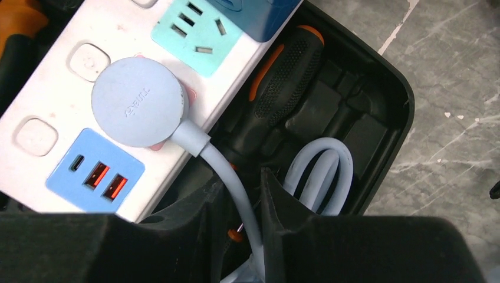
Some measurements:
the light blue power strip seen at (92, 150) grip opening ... 3.3 cm.
